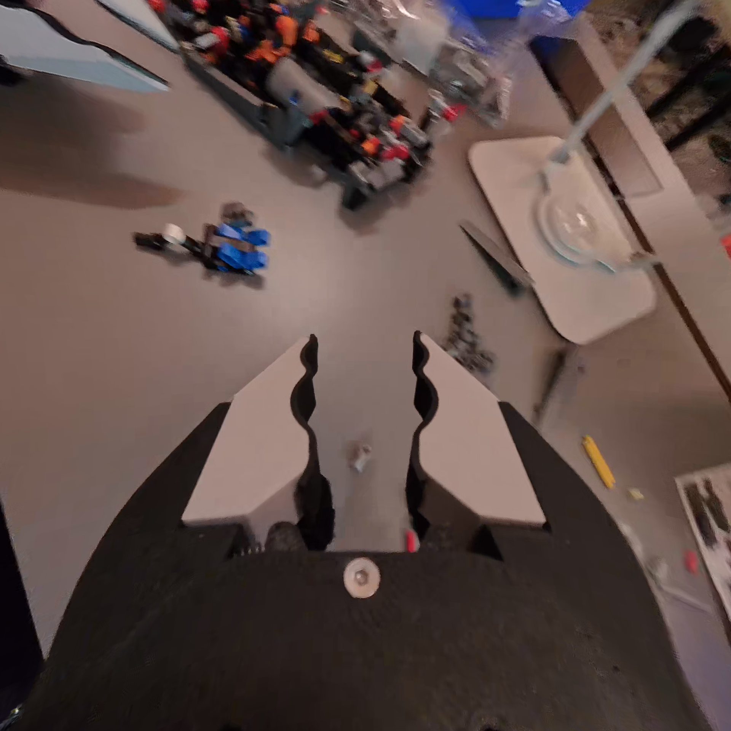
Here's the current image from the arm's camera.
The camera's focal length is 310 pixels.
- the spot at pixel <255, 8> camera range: 21.3 centimeters
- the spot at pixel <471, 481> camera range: 6.9 centimeters
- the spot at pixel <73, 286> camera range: 17.6 centimeters
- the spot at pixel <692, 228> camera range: 41.1 centimeters
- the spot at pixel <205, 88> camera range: 23.5 centimeters
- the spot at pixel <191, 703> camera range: 3.8 centimeters
